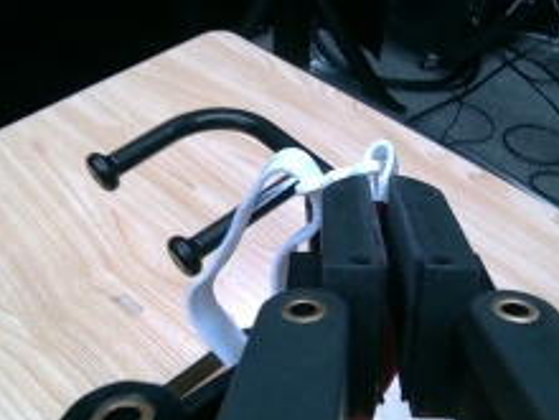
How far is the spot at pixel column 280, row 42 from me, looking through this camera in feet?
Roughly 4.9 feet.
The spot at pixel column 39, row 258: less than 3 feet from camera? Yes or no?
Yes.
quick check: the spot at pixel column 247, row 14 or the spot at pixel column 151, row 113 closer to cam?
The spot at pixel column 151, row 113.
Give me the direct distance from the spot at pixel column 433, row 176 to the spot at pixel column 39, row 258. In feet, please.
Roughly 1.0 feet.
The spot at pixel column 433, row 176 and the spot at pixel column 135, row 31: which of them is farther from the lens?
The spot at pixel column 135, row 31.
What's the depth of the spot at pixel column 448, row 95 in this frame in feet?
Roughly 5.1 feet.
